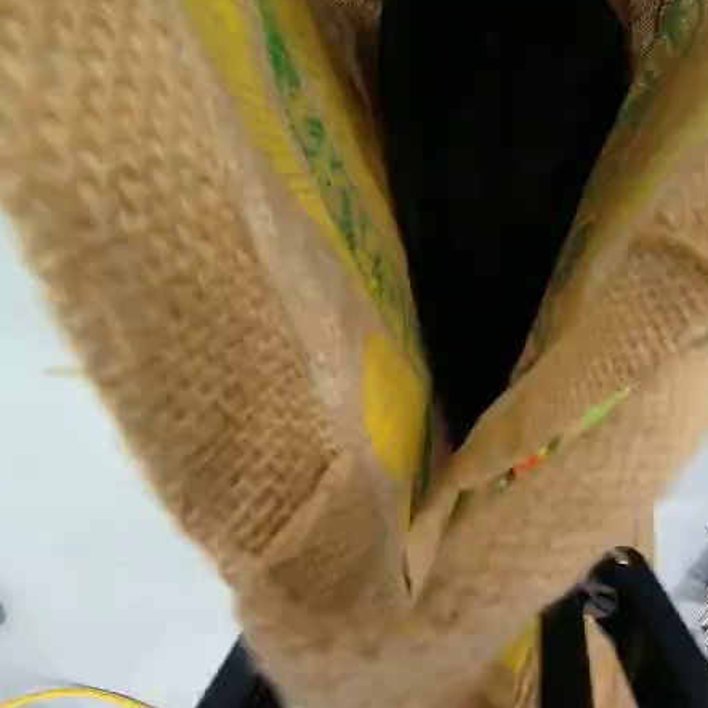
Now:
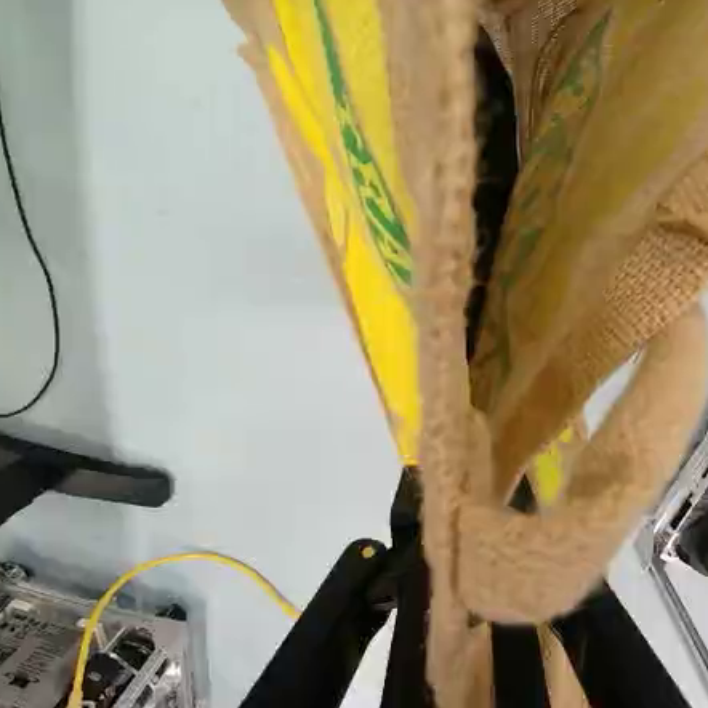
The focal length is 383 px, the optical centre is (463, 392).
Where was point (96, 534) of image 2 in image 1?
out of view
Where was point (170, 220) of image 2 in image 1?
out of view
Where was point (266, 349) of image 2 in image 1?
[99, 418]
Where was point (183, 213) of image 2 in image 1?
out of view
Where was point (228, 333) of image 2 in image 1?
[30, 395]
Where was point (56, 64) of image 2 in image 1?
out of view
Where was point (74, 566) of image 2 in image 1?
out of view
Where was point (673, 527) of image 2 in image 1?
out of view
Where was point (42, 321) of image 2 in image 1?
out of view
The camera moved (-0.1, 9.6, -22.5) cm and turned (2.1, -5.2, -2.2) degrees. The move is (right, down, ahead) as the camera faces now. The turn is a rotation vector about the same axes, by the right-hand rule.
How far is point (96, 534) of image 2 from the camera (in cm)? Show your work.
In image 1: out of view, so can't triangulate
Depth ≈ 78.7 cm
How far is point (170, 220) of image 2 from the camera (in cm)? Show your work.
In image 1: out of view, so can't triangulate
Depth ≈ 55.5 cm
